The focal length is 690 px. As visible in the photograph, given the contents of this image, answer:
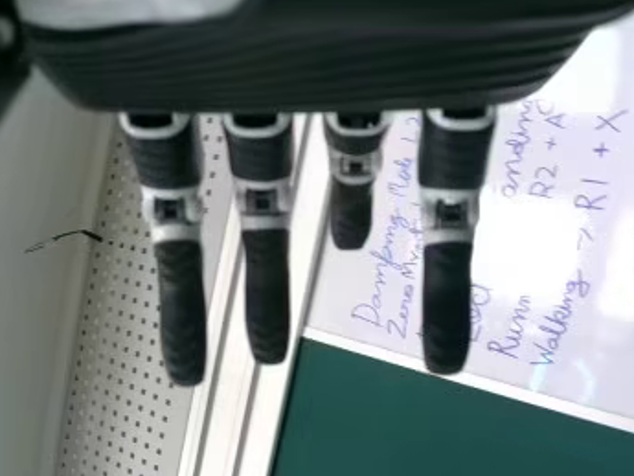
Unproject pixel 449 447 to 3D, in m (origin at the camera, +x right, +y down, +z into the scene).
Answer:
(0.139, 0.216, 0.691)

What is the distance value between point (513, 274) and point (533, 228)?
50mm

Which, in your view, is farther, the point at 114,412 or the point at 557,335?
the point at 114,412

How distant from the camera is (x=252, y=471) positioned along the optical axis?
0.80m

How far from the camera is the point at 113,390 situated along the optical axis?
3.099ft

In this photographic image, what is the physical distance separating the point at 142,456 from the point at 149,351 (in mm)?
147

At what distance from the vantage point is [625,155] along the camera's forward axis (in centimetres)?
62.8

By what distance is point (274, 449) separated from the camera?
0.79 meters

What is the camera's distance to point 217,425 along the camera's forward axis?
83.5 centimetres

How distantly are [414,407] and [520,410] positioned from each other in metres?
0.12

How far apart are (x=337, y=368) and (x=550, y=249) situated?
0.27 m

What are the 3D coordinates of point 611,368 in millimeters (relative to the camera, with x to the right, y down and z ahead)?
(280, 120, 617)

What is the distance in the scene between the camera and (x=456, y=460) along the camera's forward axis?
68.5cm

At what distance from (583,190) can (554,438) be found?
0.798ft

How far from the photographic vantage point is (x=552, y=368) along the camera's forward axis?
64.8cm

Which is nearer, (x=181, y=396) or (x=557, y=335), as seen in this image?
(x=557, y=335)

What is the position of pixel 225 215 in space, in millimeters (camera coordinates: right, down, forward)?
(-113, -28, 850)

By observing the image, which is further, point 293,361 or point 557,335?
point 293,361

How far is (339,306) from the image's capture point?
2.545ft

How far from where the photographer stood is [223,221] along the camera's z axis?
0.85 meters

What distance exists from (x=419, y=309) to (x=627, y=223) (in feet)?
0.76
